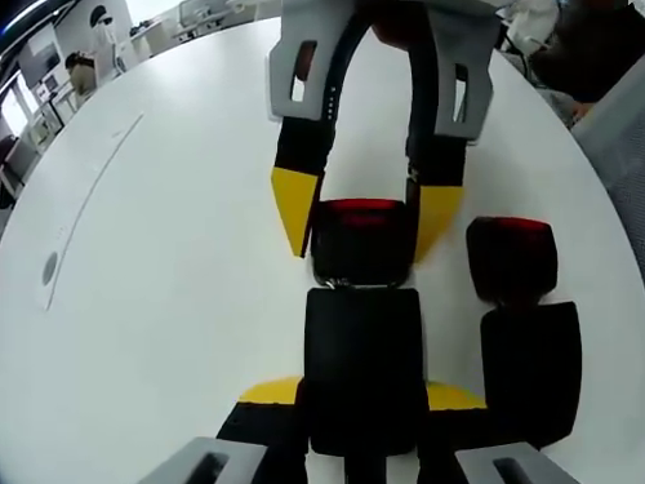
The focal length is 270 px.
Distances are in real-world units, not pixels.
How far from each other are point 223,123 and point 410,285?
9.30 inches

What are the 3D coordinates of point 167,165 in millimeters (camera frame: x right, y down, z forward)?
(-156, -75, 232)

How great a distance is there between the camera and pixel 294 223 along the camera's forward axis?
141mm

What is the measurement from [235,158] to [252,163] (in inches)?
0.79

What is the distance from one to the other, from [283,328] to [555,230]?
19.9 cm

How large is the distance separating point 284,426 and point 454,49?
6.11 inches

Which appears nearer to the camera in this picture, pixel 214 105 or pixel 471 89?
pixel 471 89

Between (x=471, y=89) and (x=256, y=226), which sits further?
(x=256, y=226)

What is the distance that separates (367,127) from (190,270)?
6.99 inches

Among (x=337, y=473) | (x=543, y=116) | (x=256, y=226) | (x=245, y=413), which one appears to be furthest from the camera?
(x=543, y=116)

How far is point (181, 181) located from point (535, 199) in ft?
0.96

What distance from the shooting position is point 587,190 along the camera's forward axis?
0.16 m

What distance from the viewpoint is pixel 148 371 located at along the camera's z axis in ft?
0.45

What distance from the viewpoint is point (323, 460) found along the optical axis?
104mm

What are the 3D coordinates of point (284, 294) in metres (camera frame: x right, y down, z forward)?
(-0.022, 0.030, 0.152)

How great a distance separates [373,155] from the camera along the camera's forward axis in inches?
7.78

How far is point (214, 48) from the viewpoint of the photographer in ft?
1.39

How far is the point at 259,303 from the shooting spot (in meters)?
0.15

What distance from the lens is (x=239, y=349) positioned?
0.458 ft

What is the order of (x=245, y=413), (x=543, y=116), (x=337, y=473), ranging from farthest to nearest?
(x=543, y=116) > (x=337, y=473) > (x=245, y=413)

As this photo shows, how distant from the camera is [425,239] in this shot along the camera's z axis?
0.437 ft

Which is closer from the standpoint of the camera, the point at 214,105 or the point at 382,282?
the point at 382,282

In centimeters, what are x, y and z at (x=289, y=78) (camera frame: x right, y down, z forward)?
(-1.7, -7.4, 10.8)
